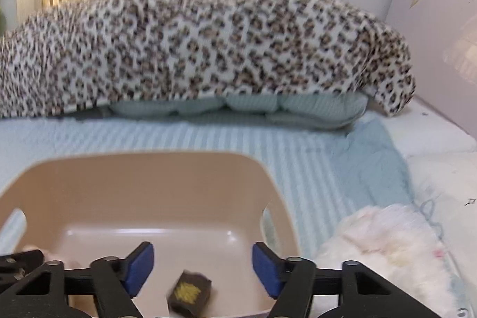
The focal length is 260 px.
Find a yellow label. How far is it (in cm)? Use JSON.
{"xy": [189, 293], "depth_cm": 24.1}
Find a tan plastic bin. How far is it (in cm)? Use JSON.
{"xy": [146, 184], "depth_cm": 31.5}
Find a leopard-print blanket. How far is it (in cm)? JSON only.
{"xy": [180, 48], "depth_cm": 50.8}
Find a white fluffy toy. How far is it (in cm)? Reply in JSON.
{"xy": [389, 243], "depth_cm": 20.2}
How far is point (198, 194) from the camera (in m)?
0.323
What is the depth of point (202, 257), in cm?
31.6
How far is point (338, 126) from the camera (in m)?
0.621
